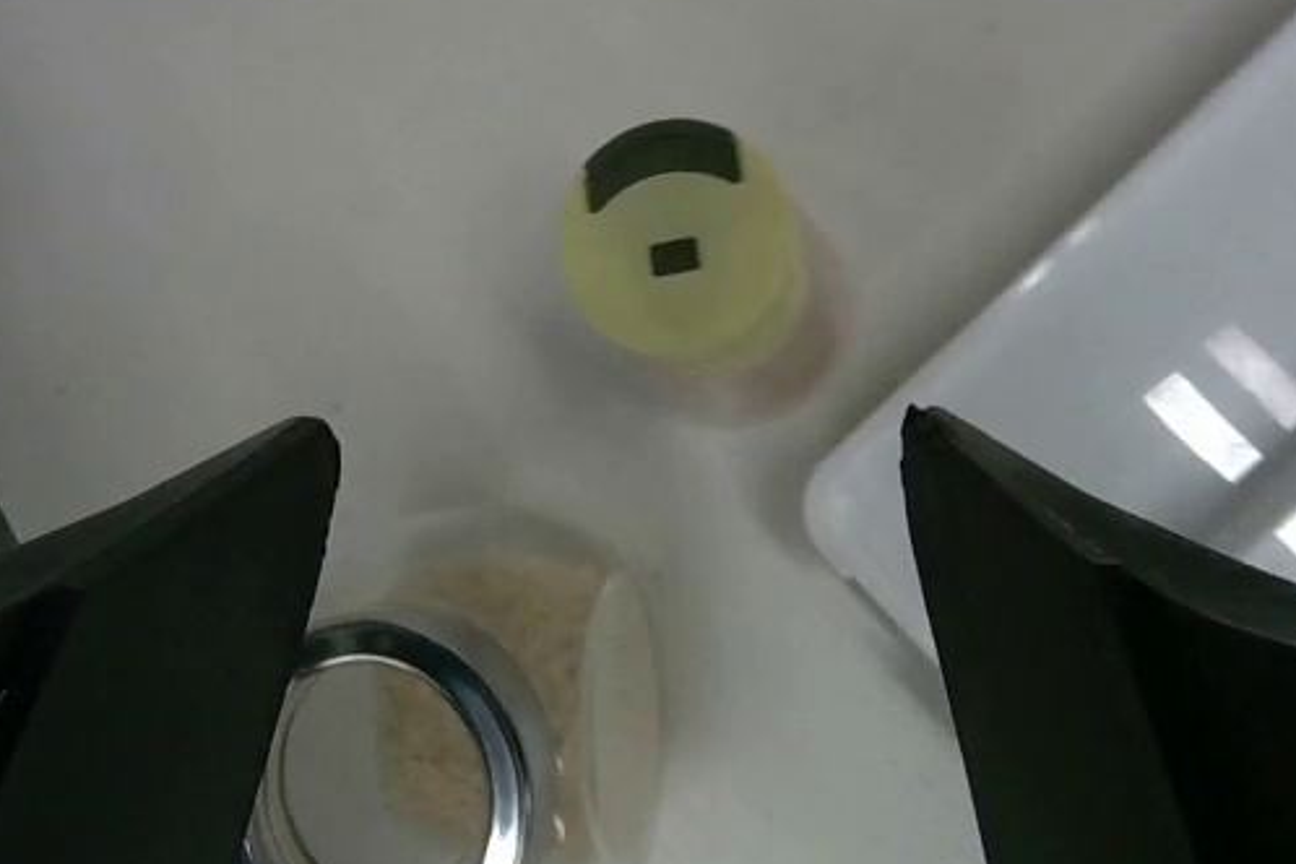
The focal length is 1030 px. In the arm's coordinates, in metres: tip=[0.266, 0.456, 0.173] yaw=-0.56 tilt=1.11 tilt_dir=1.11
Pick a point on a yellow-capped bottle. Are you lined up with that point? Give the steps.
Yellow-capped bottle: at (685, 264)
Where the gripper would land if lowered vertically: (735, 484)
Offset right in the image ≈ 0.004 m
Offset up in the image ≈ 0.035 m
Image right, in the arm's axes = (cos(yaw), sin(yaw)) = (cos(-0.56), sin(-0.56)) = (0.847, -0.531)
Image up, in the arm's axes = (-sin(yaw), cos(yaw)) = (0.531, 0.847)
Move = offset right · image right + offset up · image up = 0.004 · (0.847, -0.531) + 0.035 · (0.531, 0.847) = (0.022, 0.028) m
Target = tip + move = (0.266, 0.456) + (0.022, 0.028) = (0.288, 0.484) m
Length of the move = √(0.022² + 0.028²) = 0.036 m
Lined up (within 0.02 m)? 0.036 ≥ 0.02, so no
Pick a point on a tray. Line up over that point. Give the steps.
Tray: at (1221, 425)
Where the gripper would land if lowered vertically: (735, 484)
Offset right in the image ≈ 0.126 m
Offset up in the image ≈ 0.012 m
Image right, in the arm's axes = (cos(yaw), sin(yaw)) = (cos(-0.56), sin(-0.56)) = (0.847, -0.531)
Image up, in the arm's axes = (-sin(yaw), cos(yaw)) = (0.531, 0.847)
Move = offset right · image right + offset up · image up = 0.126 · (0.847, -0.531) + 0.012 · (0.531, 0.847) = (0.113, -0.057) m
Target = tip + move = (0.266, 0.456) + (0.113, -0.057) = (0.379, 0.399) m
Length of the move = √(0.113² + (-0.057)²) = 0.127 m
Lined up to begin with (within 0.02 m)? 0.127 ≥ 0.02, so no
